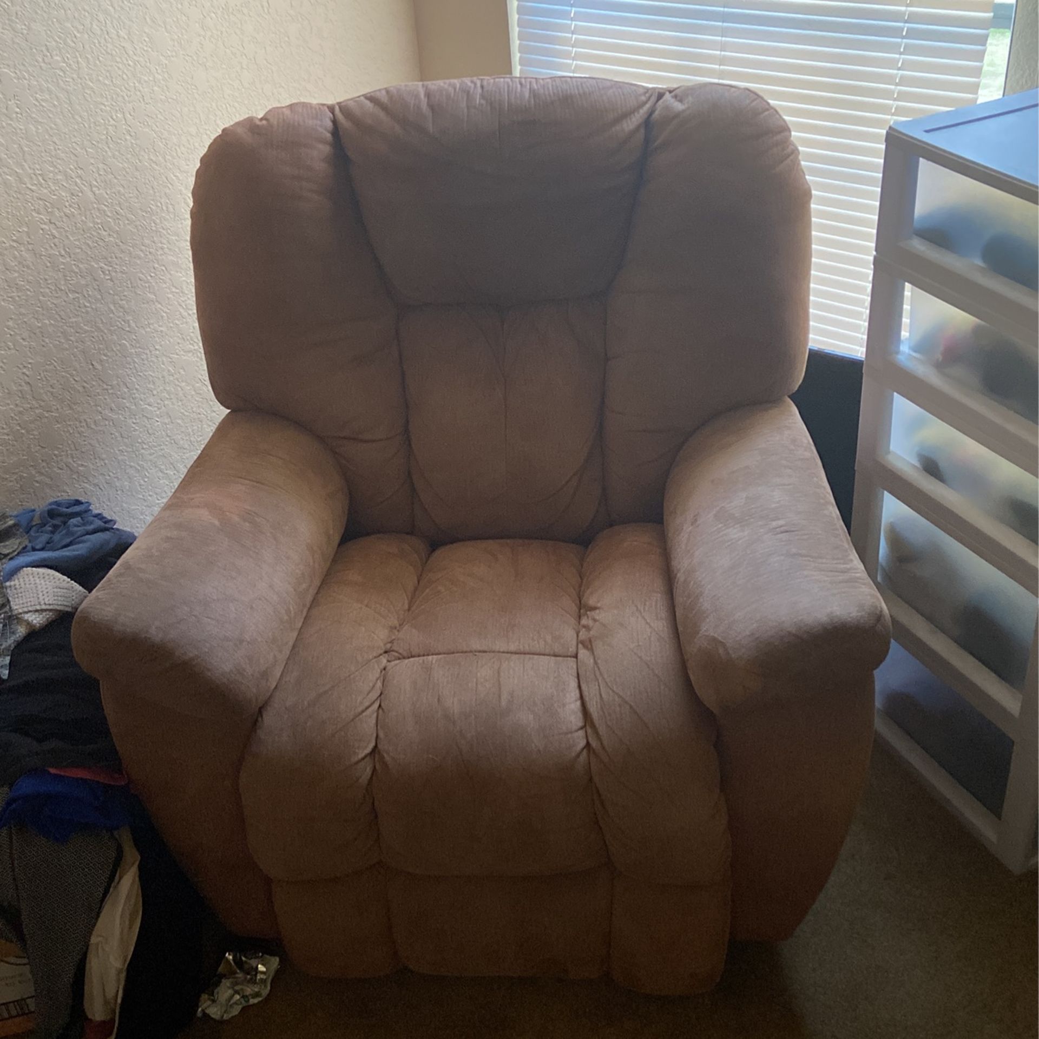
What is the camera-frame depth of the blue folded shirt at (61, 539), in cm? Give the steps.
Opposite edges: (3, 579), (135, 536)
Real size across the line of sight ≈ 21.5 cm
Size in pixels = √((135 - 3)² + (579 - 536)²) = 139 px
Focal length ≈ 1070 px
Distance from the camera = focal length · real size / size in pixels = 1070 · 21.5 / 139 = 165.5 cm
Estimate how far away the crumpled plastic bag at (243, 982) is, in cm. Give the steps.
Opposite edges: (260, 952), (220, 1021)
Real size across the line of sight ≈ 11.5 cm
Size in pixels = √((260 - 220)² + (1021 - 952)²) = 80 px
Distance from the camera = focal length · real size / size in pixels = 1070 · 11.5 / 80 = 153.8 cm
